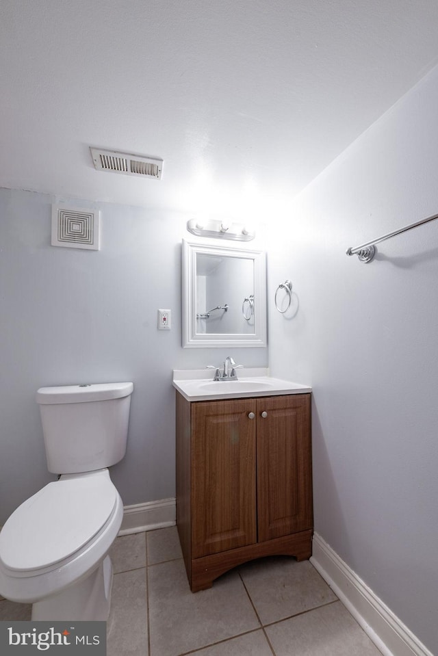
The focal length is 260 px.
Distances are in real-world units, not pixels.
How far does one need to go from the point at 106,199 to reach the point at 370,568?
2.16 meters

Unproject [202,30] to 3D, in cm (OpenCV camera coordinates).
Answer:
(-5, -84, 75)

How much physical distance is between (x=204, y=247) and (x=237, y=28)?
1.04 m

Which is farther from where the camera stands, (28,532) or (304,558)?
(304,558)

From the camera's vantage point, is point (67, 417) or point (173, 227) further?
point (173, 227)

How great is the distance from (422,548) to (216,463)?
0.74m

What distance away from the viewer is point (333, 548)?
1.20m

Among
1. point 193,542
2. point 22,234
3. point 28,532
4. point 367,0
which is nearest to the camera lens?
point 367,0

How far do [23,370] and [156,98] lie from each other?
1.42 metres

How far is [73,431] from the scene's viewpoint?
1298 millimetres

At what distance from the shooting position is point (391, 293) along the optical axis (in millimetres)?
948

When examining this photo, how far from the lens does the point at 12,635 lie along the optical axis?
3.04 ft

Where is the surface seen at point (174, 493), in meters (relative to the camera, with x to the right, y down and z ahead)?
(-0.27, 1.02, 1.63)

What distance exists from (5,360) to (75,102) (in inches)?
48.9

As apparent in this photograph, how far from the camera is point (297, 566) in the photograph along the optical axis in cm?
128

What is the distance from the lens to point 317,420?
1322 mm

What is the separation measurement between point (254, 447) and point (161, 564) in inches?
29.5

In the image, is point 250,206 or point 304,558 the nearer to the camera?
point 304,558

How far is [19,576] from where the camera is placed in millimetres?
729

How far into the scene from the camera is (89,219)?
1543mm

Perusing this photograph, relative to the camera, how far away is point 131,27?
74cm

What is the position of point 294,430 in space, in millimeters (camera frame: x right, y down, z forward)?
(377, 511, 1318)

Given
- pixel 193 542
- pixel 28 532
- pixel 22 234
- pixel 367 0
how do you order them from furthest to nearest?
pixel 22 234, pixel 193 542, pixel 28 532, pixel 367 0
